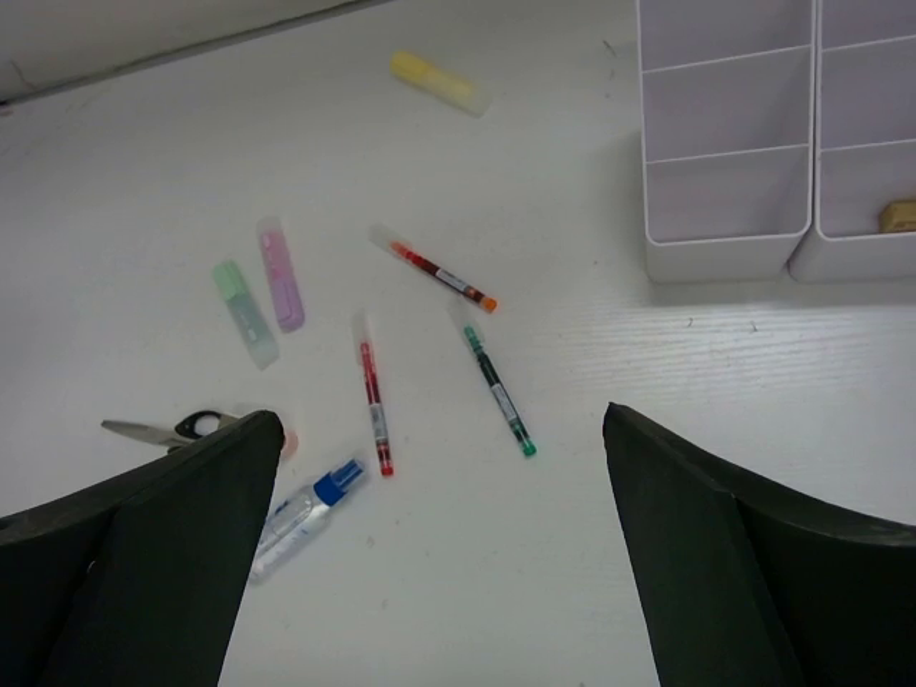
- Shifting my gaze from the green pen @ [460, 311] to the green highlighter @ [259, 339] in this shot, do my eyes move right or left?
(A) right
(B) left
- B
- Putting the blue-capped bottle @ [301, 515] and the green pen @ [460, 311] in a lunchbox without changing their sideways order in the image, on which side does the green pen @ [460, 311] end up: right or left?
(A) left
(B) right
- B
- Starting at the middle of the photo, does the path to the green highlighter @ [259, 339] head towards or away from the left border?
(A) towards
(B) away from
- A
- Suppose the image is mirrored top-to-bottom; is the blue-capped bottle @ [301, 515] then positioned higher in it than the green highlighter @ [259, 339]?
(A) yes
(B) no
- A
